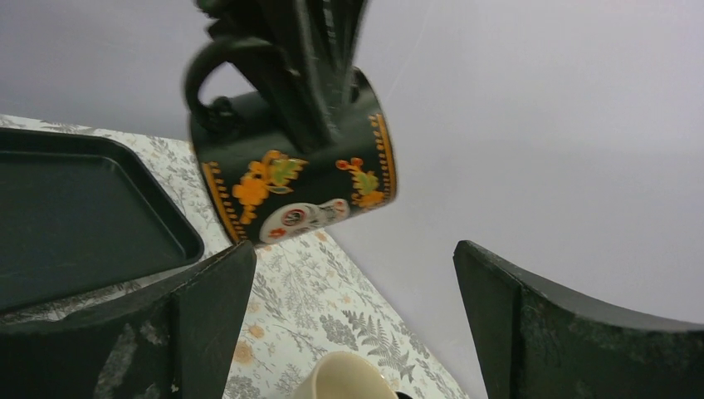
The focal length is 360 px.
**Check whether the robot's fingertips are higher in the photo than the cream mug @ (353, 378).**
Yes.

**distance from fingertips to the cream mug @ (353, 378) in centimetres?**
22 cm away.

